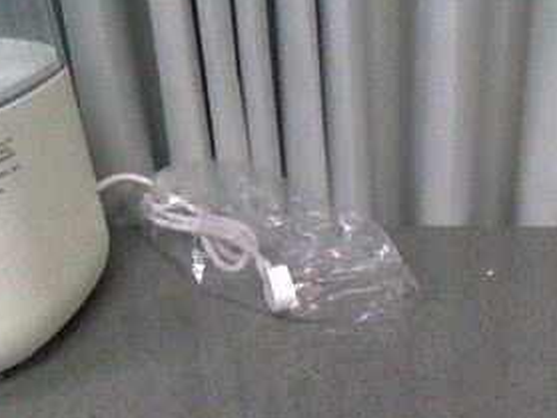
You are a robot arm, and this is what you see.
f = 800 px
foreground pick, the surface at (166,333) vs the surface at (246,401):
the surface at (246,401)
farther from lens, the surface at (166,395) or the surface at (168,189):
the surface at (168,189)
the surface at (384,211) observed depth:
29.0 inches
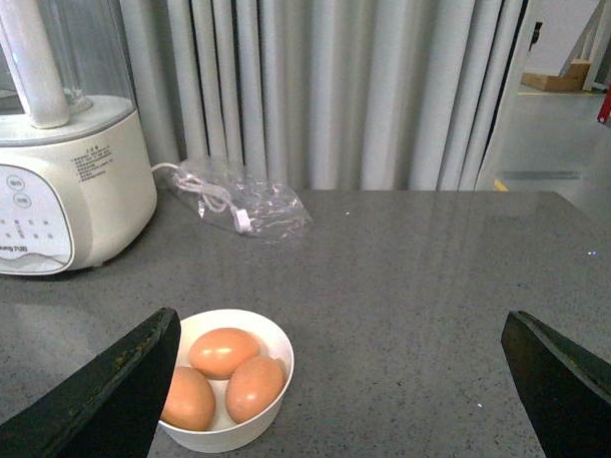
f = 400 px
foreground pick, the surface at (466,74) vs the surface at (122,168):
the surface at (122,168)
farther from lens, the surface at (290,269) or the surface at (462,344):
the surface at (290,269)
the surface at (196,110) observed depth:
24.7 inches
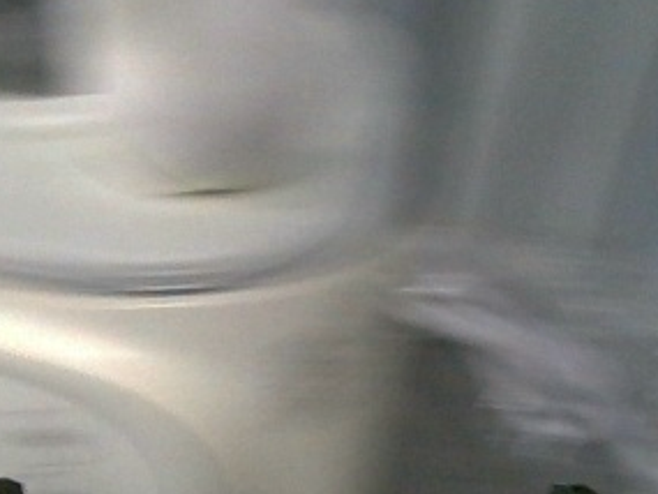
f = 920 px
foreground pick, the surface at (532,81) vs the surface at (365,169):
the surface at (365,169)
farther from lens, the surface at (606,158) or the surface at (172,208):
the surface at (606,158)
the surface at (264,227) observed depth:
7.7 inches
